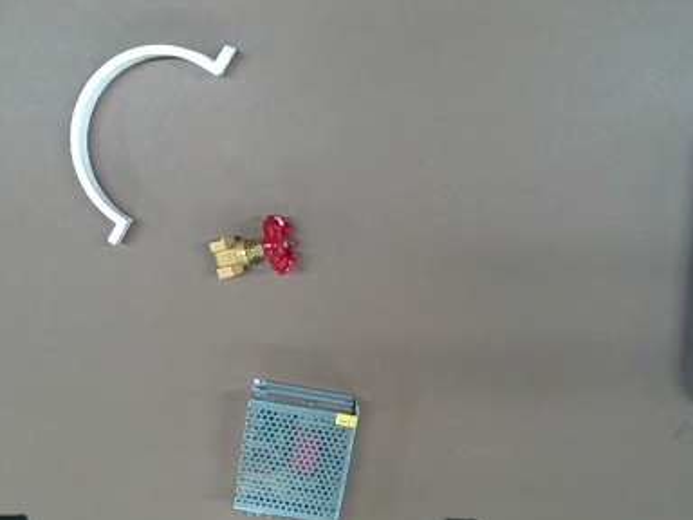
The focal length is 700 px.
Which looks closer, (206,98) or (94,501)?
(206,98)

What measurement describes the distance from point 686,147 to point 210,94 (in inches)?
16.38

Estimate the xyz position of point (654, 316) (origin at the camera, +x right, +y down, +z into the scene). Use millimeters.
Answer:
(277, 52, 659)

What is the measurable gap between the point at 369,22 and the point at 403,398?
337 millimetres

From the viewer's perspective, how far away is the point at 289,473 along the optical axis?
628 mm

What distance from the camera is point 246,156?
2.036 feet

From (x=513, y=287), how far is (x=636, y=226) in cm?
11.9

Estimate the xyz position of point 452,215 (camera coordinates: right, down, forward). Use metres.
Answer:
(0.092, -0.039, 0.637)

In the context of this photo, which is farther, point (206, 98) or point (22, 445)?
point (22, 445)

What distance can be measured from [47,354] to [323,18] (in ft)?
1.306

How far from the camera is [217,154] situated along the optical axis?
61.9cm

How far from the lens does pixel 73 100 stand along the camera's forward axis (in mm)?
606

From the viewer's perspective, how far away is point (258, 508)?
24.86 inches

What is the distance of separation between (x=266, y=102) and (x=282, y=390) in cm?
26.2

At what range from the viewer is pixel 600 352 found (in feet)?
2.172

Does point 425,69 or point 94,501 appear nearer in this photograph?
point 425,69

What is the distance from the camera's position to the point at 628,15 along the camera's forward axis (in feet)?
2.027

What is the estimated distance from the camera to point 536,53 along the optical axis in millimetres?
619

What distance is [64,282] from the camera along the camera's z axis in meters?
0.631

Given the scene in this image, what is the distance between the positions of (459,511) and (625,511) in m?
0.159

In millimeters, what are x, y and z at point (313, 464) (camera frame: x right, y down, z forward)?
(-31, 186, 627)
